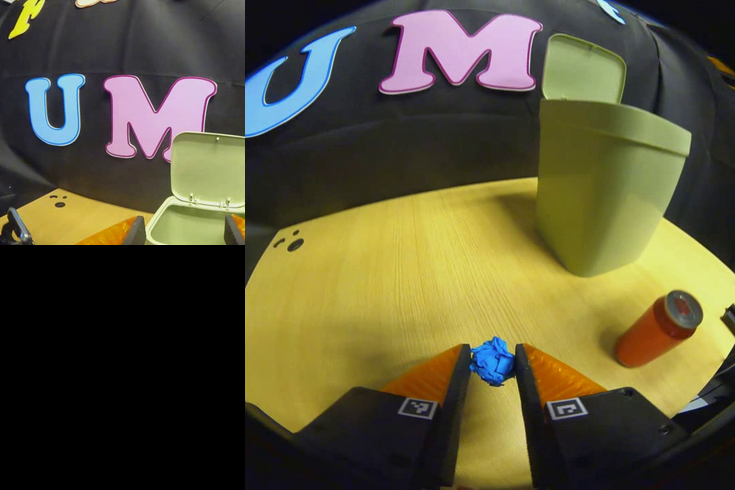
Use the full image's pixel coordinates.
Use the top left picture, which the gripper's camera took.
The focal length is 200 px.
spatial distance the surface at column 232, row 224 to the black cloth wall at column 220, row 54: 49.7 cm
the surface at column 229, row 190 z distance from camera: 33.6 cm
further back: the surface at column 101, row 93 or the black cloth wall at column 220, row 54: the surface at column 101, row 93
front-most of the surface at column 237, row 210, the surface at column 190, row 50: the surface at column 237, row 210
more distant: the surface at column 232, row 224 or the surface at column 173, row 0: the surface at column 173, row 0
3D dist the surface at column 190, row 50 to the surface at column 101, row 93: 31.3 cm
